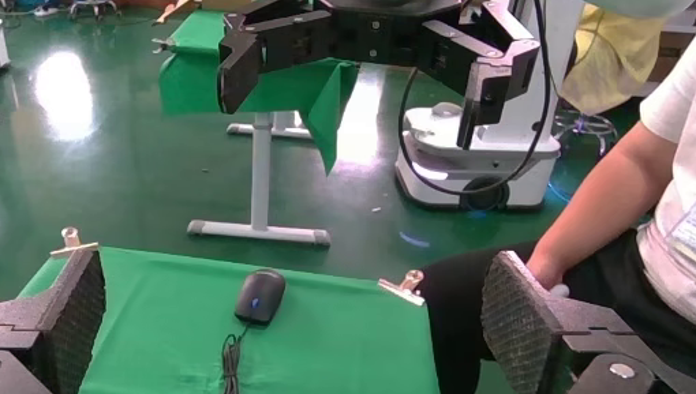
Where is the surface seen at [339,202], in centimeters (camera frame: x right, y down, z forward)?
(-4.2, 2.3, 232.0)

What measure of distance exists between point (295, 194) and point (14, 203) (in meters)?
1.065

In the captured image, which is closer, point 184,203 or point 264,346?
point 264,346

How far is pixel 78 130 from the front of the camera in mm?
2651

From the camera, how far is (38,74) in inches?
126.20

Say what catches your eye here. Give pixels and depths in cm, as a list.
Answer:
- mouse (259, 295): 79.2 cm

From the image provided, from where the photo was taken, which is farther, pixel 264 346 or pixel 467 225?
pixel 467 225

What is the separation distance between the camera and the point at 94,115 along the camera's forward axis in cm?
280.9

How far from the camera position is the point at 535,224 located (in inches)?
92.93

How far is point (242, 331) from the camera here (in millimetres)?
758

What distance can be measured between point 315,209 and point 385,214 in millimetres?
261

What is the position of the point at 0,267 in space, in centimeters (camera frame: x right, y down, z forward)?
(-110.5, 22.3, 174.1)

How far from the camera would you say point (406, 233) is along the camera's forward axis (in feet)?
7.172

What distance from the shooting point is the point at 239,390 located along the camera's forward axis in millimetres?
675

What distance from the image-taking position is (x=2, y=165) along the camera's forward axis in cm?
228.8

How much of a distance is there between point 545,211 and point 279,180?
3.449 feet

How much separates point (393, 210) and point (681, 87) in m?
1.598

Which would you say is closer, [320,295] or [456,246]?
[320,295]
